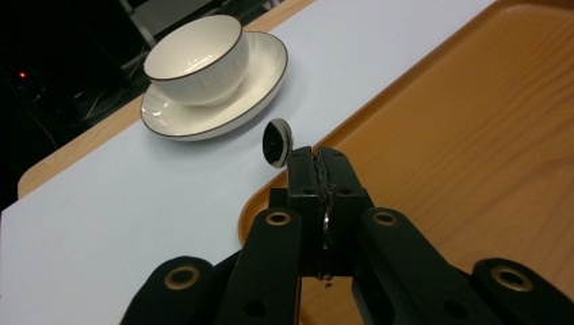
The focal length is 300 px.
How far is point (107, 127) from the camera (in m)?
0.44
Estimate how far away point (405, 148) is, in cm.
24.4
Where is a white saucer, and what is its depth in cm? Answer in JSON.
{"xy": [186, 123], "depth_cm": 33.2}
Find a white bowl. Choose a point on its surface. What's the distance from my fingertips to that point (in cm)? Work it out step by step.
Where the fingertips would meet: at (313, 167), depth ≈ 11.2 cm
White bowl: at (184, 80), depth ≈ 27.7 cm
Ahead = object depth − fingertip depth = 27.7 − 11.2 = 16.5 cm
Right of the fingertips ≈ -10.7 cm
Down from the fingertips ≈ -8.0 cm
Distance = √(ahead² + right² + down²) = √(16.5² + (-10.7)² + (-8.0)²) = 21.2 cm
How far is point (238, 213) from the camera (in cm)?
25.4
